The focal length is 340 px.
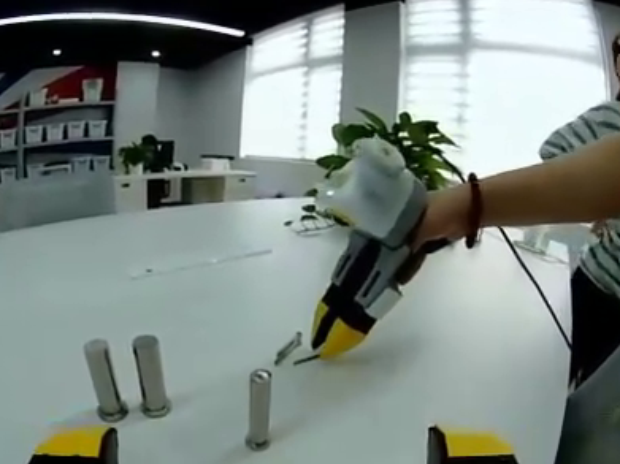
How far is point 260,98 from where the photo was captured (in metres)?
4.073

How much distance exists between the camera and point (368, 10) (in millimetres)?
2693

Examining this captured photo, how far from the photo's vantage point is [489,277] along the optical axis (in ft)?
2.213

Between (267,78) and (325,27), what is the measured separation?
42.72 inches

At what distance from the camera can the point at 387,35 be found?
102.51 inches

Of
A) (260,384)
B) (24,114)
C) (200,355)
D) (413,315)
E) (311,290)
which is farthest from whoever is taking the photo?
(24,114)

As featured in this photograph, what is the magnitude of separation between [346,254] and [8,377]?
364mm

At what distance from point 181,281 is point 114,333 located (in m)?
0.171

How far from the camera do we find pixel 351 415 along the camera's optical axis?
9.59 inches

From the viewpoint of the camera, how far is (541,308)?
53.4cm

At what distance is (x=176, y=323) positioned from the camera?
1.162ft

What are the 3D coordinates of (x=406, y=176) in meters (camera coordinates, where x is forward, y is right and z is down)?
(0.260, 0.078, -0.046)

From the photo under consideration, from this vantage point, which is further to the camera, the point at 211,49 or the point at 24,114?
the point at 211,49

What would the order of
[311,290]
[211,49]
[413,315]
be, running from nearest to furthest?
1. [413,315]
2. [311,290]
3. [211,49]

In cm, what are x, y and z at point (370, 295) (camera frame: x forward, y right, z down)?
(28.7, 5.3, 5.4)

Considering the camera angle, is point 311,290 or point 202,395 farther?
point 311,290

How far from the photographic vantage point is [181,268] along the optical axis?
532 millimetres

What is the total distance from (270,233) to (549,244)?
1.388 meters

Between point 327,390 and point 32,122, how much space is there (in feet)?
17.851

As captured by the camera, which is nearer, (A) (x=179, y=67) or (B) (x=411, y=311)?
(B) (x=411, y=311)

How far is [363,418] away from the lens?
0.240 meters

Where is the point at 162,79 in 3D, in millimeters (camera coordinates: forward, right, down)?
(4907, -2370, -2690)

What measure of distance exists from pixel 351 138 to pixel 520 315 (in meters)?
0.672
